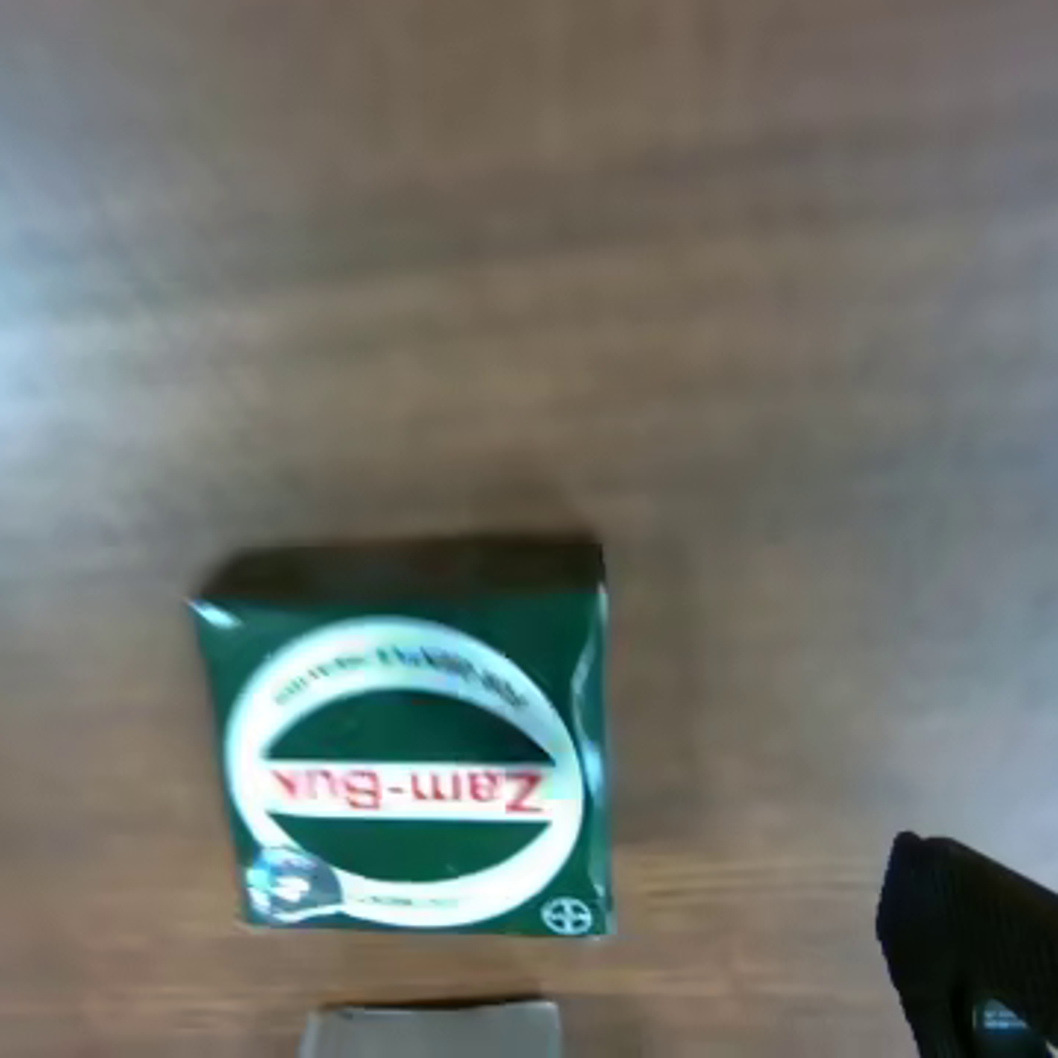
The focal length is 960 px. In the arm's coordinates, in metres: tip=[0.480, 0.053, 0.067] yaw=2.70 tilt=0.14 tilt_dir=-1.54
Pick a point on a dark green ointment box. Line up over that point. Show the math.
Dark green ointment box: pixel (404, 656)
Where the gripper would land: (473, 655)
Gap right in the picture ≈ -0.011 m
Gap up in the picture ≈ -0.001 m
Picture right, in the arm's axes = (cos(yaw), sin(yaw)) = (cos(2.70), sin(2.70)) = (-0.904, 0.427)
Picture up, in the arm's axes = (-sin(yaw), cos(yaw)) = (-0.427, -0.904)
Move = gap right · picture right + gap up · picture up = -0.011 · (-0.904, 0.427) + (-0.001) · (-0.427, -0.904) = (0.010, -0.004) m
Goal = tip + move = (0.480, 0.053) + (0.010, -0.004) = (0.490, 0.049) m
Length of the move = √(0.010² + (-0.004)²) = 0.011 m
Lined up before moving (within 0.02 m)? 0.011 < 0.02, so yes
